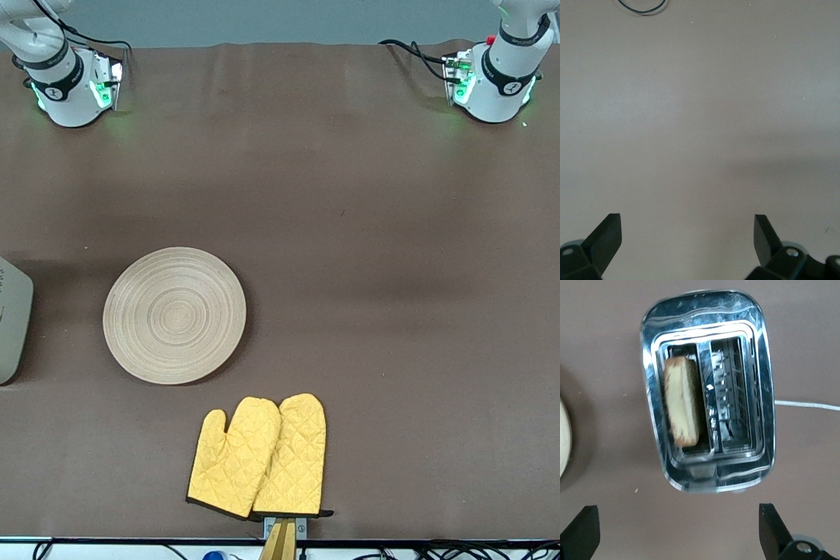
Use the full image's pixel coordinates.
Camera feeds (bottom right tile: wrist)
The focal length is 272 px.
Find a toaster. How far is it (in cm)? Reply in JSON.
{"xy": [708, 326], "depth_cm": 31.1}
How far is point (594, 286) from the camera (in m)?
0.47
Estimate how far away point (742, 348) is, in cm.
32.2
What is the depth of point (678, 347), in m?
0.33
